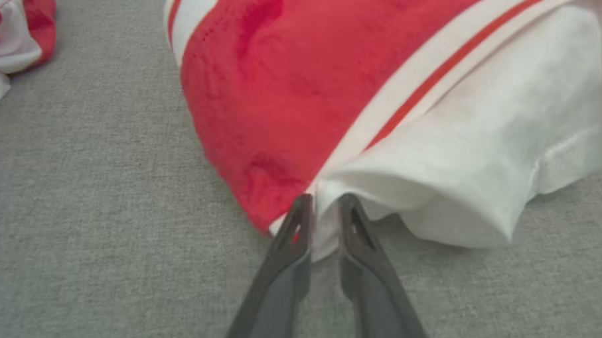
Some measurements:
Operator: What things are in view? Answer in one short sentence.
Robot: There is a red and white striped piece of fabric, part of another red and white cloth, a grey surface and two dark gripper fingers.
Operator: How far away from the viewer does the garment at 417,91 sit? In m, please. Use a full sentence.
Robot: From the viewpoint of this photo, the garment at 417,91 is 0.106 m away.
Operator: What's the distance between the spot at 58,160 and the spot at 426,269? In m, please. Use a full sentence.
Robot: The direct distance between the spot at 58,160 and the spot at 426,269 works out to 0.161 m.
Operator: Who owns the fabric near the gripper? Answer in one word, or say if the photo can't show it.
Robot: Unknown.
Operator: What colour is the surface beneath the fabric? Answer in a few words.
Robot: Grey.
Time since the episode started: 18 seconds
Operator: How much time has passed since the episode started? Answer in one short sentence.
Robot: 18 seconds have passed since the episode started.
